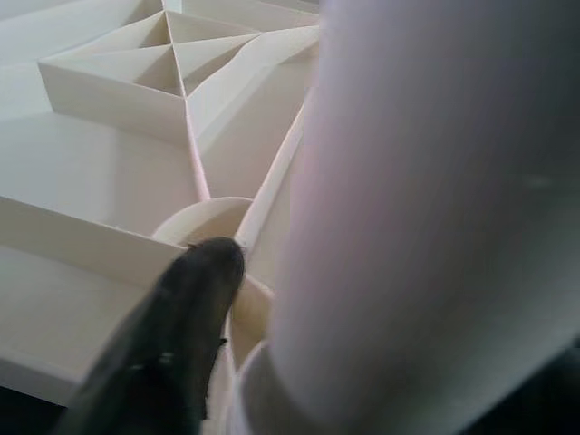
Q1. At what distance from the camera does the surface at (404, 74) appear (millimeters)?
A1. 68 mm

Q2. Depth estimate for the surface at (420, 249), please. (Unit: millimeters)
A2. 67 mm

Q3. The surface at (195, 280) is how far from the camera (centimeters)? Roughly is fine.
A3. 7 cm

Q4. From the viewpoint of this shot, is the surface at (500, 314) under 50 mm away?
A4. No

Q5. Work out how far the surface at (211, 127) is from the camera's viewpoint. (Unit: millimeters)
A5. 253 mm

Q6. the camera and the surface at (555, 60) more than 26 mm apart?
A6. Yes

